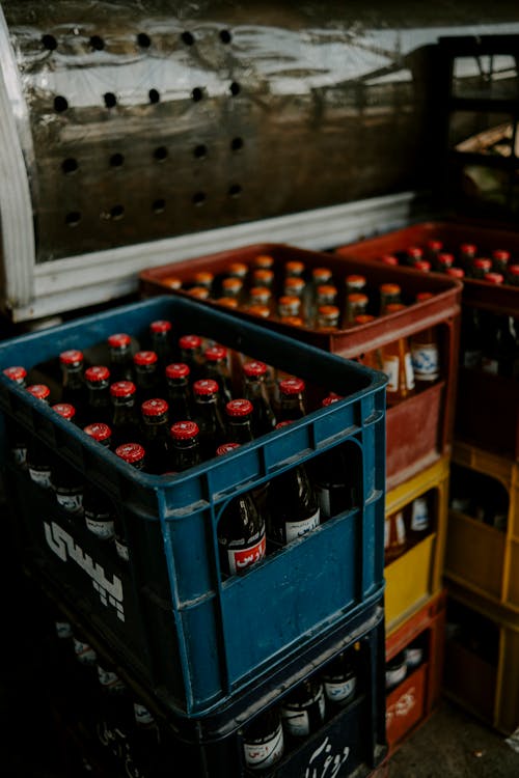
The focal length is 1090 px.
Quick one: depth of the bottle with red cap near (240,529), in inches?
55.1 inches, roughly.
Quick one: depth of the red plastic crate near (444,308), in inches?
65.2 inches, roughly.
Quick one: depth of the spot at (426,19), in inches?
82.5 inches, roughly.
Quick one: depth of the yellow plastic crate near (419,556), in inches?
72.8 inches, roughly.
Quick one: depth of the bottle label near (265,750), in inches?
57.3 inches, roughly.
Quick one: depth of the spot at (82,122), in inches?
64.8 inches, roughly.
